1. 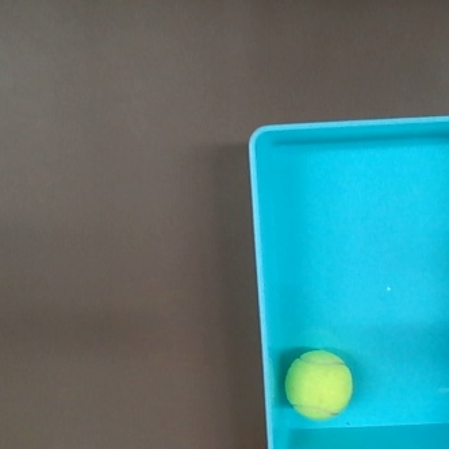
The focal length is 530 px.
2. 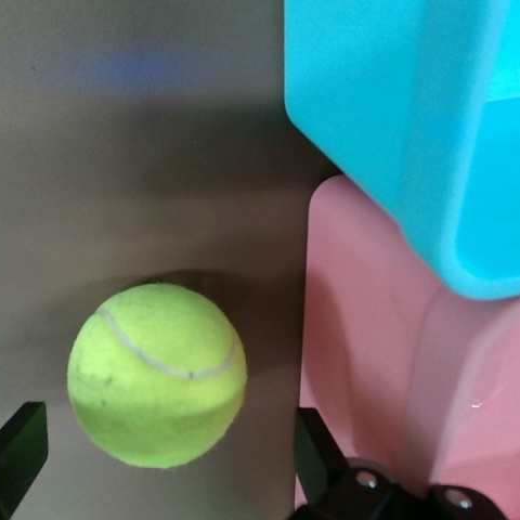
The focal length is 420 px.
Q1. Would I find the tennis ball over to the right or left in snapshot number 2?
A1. left

